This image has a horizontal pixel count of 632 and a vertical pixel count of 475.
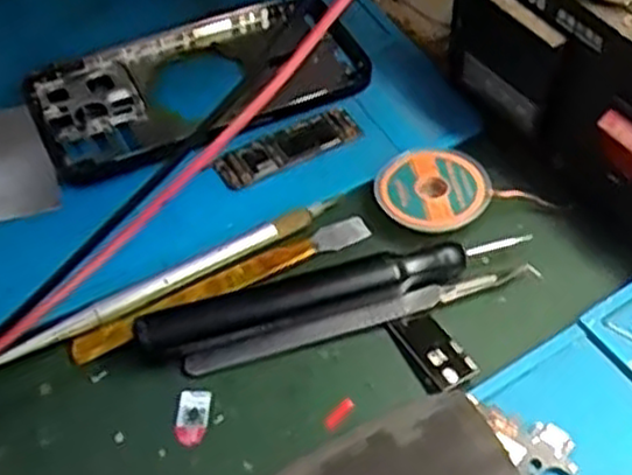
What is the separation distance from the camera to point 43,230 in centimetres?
34.0

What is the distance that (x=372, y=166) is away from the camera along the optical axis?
0.356m

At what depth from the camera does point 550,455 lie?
273 mm

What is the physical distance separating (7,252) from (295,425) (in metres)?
0.133

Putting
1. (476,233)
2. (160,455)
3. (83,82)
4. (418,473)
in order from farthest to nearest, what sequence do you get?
1. (83,82)
2. (476,233)
3. (160,455)
4. (418,473)

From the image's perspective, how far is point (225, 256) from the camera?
1.080 feet

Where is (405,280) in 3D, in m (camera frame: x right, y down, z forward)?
(0.033, 0.016, 0.313)

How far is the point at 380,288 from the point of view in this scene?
313 mm

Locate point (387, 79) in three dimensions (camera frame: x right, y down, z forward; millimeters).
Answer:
(32, -71, 386)

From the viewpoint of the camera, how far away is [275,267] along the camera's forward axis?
1.077 feet

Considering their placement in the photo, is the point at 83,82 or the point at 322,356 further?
the point at 83,82

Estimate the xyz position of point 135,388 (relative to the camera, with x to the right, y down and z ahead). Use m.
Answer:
(-0.063, 0.053, 0.301)

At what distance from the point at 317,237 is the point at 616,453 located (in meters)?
0.137

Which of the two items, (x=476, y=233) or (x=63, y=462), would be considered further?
(x=476, y=233)

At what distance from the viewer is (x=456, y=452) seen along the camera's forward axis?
0.838 ft

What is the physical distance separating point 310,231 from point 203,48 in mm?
121

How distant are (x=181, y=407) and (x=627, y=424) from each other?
0.152m

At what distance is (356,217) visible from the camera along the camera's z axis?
0.345 metres

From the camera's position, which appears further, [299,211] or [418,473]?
[299,211]

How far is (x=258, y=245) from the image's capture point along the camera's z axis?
33.3 cm

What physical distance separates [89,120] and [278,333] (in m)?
0.132

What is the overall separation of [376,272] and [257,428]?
7.2 centimetres

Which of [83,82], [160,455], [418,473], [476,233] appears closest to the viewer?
[418,473]
